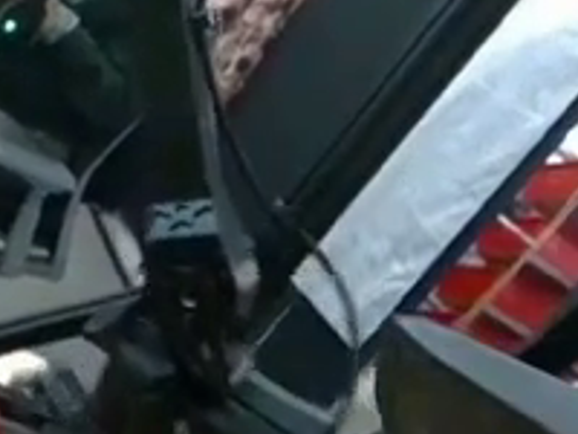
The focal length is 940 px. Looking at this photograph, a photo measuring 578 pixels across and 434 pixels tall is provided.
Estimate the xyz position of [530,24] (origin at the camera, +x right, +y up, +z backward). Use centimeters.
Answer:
(67.5, 56.0, -294.3)

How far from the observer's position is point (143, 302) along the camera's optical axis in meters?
0.55

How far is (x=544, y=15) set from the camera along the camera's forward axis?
114.84 inches

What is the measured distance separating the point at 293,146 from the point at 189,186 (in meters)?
2.85

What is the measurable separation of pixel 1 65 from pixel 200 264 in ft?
4.51

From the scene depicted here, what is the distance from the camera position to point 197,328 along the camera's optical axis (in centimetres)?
53.2

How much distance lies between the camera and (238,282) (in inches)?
20.77

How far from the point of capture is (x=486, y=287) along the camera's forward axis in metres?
4.44

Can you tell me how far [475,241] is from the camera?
8.871 ft

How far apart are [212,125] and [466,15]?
26.3cm

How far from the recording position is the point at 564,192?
4.42 m

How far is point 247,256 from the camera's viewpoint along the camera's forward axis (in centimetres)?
54.6

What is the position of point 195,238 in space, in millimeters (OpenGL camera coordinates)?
(-53, -12, -525)

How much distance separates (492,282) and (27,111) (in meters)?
3.00

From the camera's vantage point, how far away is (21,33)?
1748 millimetres

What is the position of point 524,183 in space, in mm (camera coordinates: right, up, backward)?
(605, 91, -2717)
